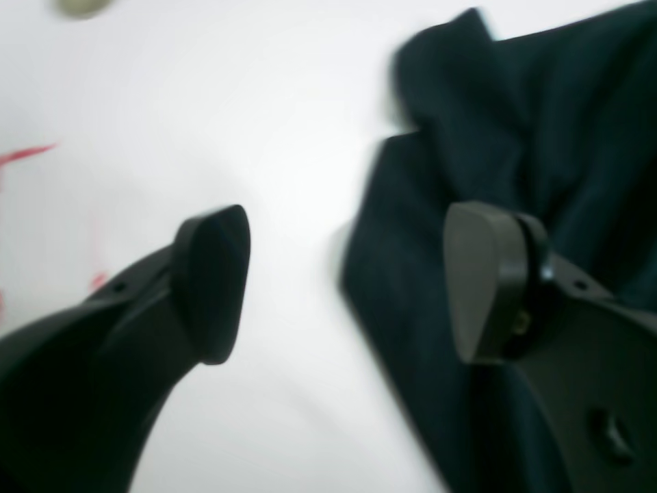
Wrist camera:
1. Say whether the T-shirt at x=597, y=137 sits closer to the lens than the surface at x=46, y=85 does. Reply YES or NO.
YES
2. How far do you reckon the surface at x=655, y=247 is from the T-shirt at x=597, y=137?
About 85 mm.
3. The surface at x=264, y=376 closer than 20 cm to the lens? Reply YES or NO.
NO
